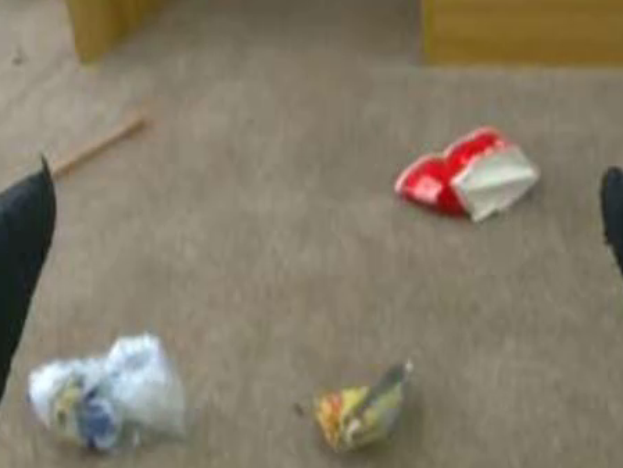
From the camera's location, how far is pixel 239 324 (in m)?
0.726

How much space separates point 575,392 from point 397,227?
0.266 meters

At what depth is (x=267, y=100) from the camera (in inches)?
42.93

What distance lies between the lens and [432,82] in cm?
105.7

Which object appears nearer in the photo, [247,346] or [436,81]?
[247,346]

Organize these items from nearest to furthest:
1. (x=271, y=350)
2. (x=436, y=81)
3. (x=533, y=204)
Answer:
(x=271, y=350) → (x=533, y=204) → (x=436, y=81)

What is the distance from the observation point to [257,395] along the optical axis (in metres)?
0.654

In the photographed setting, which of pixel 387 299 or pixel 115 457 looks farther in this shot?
pixel 387 299

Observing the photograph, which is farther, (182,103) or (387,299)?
(182,103)

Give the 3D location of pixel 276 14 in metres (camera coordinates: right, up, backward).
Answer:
(-0.073, 0.337, -1.355)

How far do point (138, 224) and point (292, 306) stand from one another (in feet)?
0.873

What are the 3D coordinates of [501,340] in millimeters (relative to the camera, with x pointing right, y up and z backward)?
(183, -77, -664)

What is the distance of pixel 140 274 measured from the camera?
0.812 meters

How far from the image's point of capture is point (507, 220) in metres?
0.792

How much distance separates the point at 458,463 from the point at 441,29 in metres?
0.630

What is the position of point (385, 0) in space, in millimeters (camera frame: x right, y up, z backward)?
(144, 347, -1320)

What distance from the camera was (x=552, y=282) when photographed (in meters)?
0.710

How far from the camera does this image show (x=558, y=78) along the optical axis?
1.009m

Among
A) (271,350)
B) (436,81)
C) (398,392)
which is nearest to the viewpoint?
(398,392)

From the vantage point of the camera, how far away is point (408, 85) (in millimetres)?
1061

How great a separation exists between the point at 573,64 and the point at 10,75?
1.053 metres

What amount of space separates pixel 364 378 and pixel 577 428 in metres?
0.189

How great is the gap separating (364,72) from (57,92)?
580mm
